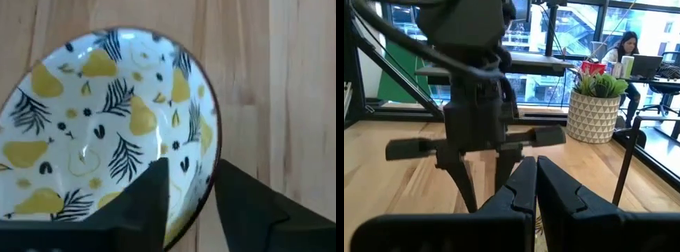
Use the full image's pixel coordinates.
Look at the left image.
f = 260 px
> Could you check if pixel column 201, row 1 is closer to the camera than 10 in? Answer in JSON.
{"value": true}
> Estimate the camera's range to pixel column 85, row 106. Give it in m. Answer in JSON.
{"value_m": 0.125}
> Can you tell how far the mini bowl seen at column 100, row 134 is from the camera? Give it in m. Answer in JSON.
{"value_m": 0.127}
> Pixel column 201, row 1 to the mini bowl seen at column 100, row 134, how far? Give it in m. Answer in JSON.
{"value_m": 0.095}
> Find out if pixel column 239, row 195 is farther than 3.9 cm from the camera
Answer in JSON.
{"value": true}
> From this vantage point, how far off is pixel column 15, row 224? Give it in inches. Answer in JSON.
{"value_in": 1.4}
